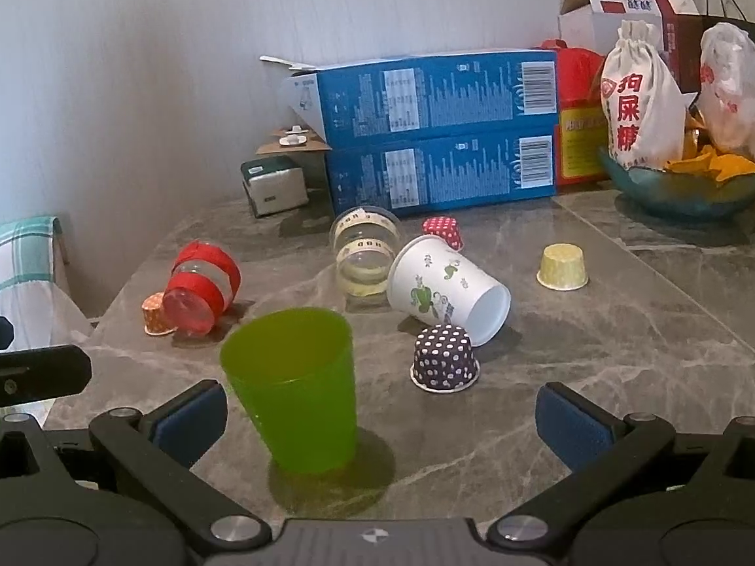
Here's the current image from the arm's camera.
Q1. What gripper opening do I need for the green plastic cup located at (x=284, y=354)?
A1. About 63 millimetres.

Q2. Looking at this photo, what's the depth of the bowl located at (x=666, y=194)?
A2. About 478 millimetres.

Q3. Estimate the camera's range to the green plastic cup located at (x=284, y=354).
A3. About 267 millimetres.

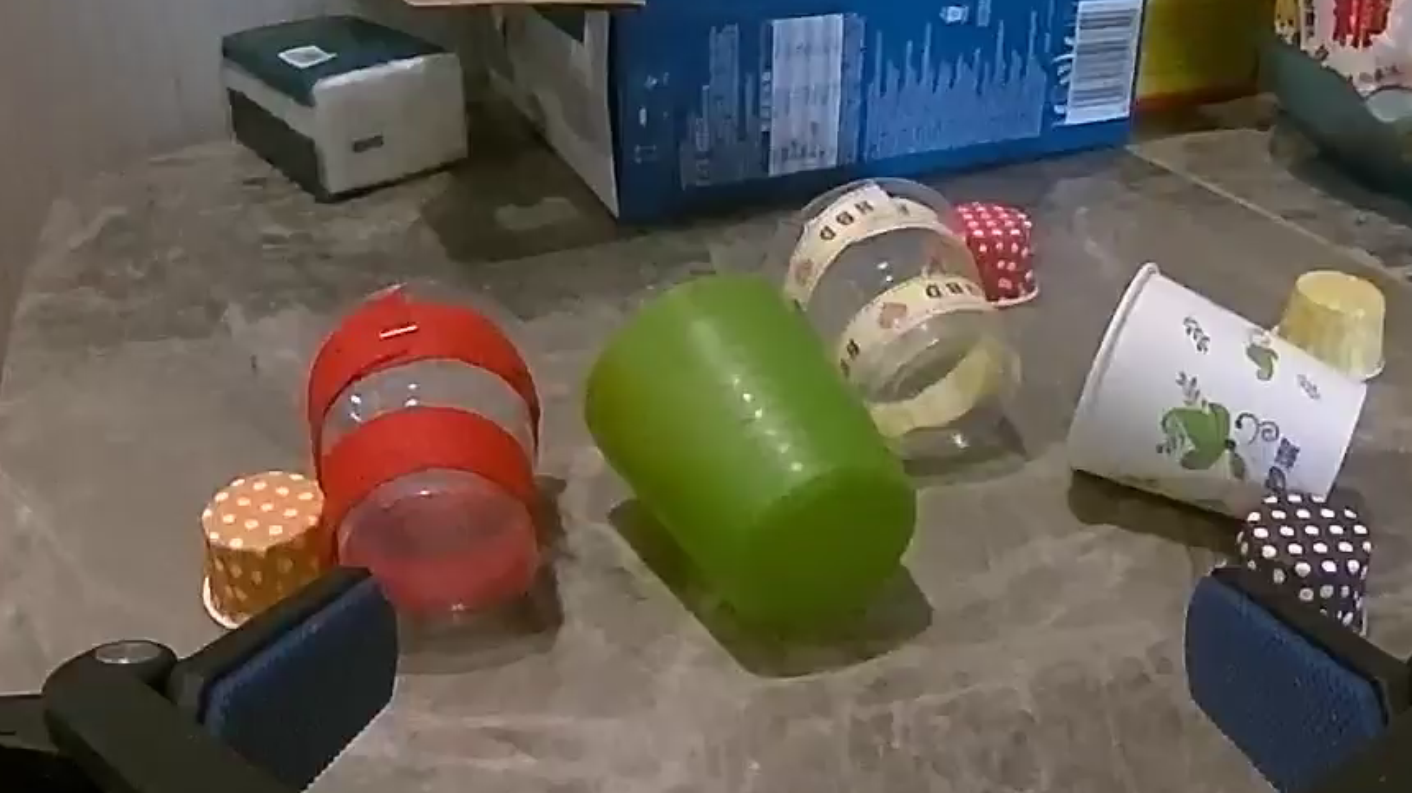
Q4. Looking at this photo, what's the depth of the green plastic cup located at (x=719, y=404)?
A4. About 317 millimetres.

Q5. Estimate the camera's range to the white paper cup located at (x=1194, y=404).
A5. About 342 millimetres.

